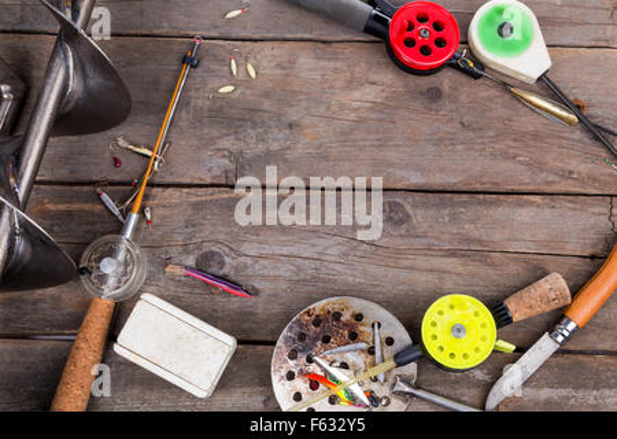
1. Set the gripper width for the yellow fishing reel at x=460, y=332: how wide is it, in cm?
6.8
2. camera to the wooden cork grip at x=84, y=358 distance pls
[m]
0.722
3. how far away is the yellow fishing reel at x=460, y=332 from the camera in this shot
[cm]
70.7
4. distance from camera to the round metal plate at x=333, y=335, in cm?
74.6
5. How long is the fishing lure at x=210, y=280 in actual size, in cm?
8.6
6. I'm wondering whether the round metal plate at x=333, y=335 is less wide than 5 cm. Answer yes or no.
No
